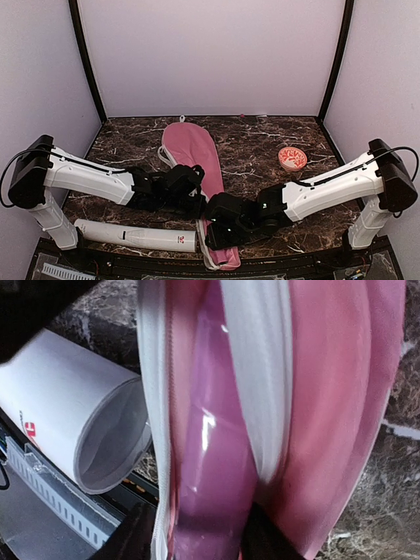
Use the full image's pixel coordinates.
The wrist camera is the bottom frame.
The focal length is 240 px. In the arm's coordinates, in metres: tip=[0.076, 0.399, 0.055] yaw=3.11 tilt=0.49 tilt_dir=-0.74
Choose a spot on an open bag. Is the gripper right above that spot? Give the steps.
Open bag: at (344, 361)
Going straight down, the gripper lands at: (196, 513)
Error right in the picture ≈ 0.057 m
Error up in the picture ≈ 0.063 m
Picture right, in the arm's axes = (cos(yaw), sin(yaw)) = (cos(3.11), sin(3.11)) = (-1.000, 0.032)
Picture up, in the arm's axes = (-sin(yaw), cos(yaw)) = (-0.032, -1.000)
Move = error right × picture right + error up × picture up = 0.057 × (-1.000, 0.032) + 0.063 × (-0.032, -1.000) = (-0.059, -0.061) m
New position = tip + move = (0.076, 0.399) + (-0.059, -0.061) = (0.017, 0.338) m
Length of the move = √((-0.059)² + (-0.061)²) = 0.085 m
Lined up (within 0.02 m)? 0.085 ≥ 0.02, so no
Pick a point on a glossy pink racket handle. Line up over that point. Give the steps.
Glossy pink racket handle: at (213, 454)
Going straight down, the gripper lands at: (196, 513)
Error right in the picture ≈ 0.013 m
Error up in the picture ≈ 0.036 m
Picture right, in the arm's axes = (cos(yaw), sin(yaw)) = (cos(3.11), sin(3.11)) = (-1.000, 0.032)
Picture up, in the arm's axes = (-sin(yaw), cos(yaw)) = (-0.032, -1.000)
Move = error right × picture right + error up × picture up = 0.013 × (-1.000, 0.032) + 0.036 × (-0.032, -1.000) = (-0.014, -0.036) m
New position = tip + move = (0.076, 0.399) + (-0.014, -0.036) = (0.062, 0.363) m
Length of the move = √((-0.014)² + (-0.036)²) = 0.039 m
Lined up before the move (within 0.02 m)? 0.039 ≥ 0.02, so no
